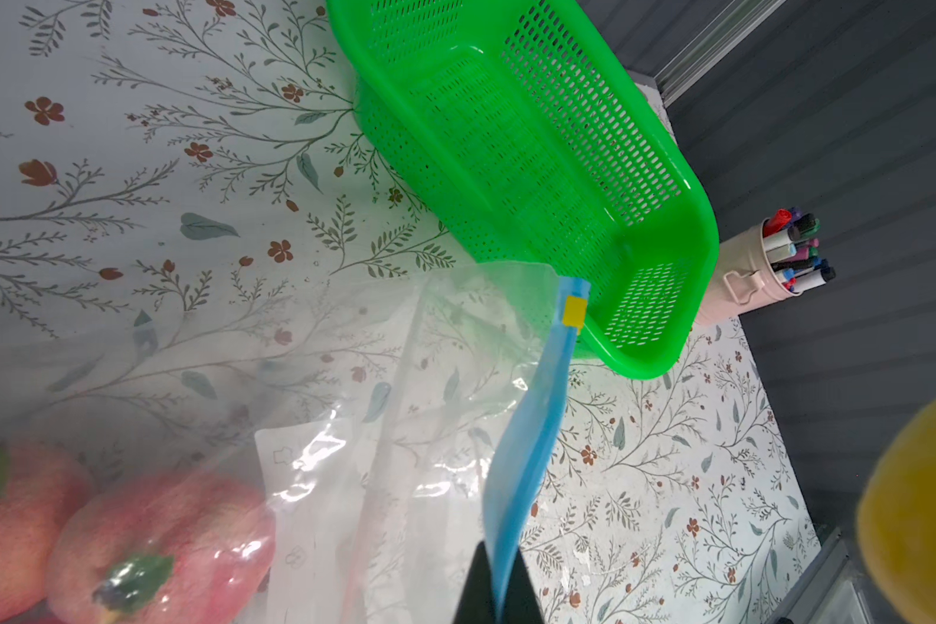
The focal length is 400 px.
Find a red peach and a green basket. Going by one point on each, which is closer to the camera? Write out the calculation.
Red peach: at (181, 595), depth ≈ 18.8 cm
Green basket: at (504, 110), depth ≈ 43.8 cm
Compare the depths: 18.8 < 43.8
Closer: red peach
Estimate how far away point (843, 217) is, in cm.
54.0
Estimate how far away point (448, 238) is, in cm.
36.5
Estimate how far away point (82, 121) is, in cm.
24.6
